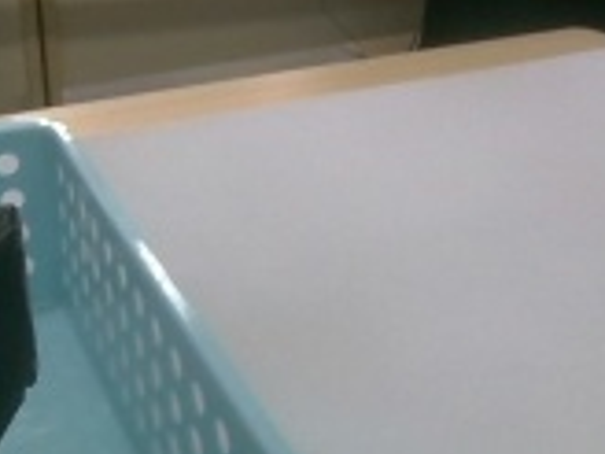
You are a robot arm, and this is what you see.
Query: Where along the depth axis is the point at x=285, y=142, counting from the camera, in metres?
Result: 0.504 m
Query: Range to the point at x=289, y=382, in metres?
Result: 0.319 m
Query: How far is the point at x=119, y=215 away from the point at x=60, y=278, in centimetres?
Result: 9.5 cm
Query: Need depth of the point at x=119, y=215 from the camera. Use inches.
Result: 10.0 in
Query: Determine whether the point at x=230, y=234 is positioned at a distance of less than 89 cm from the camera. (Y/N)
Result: Y
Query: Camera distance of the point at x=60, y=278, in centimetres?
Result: 33.5 cm
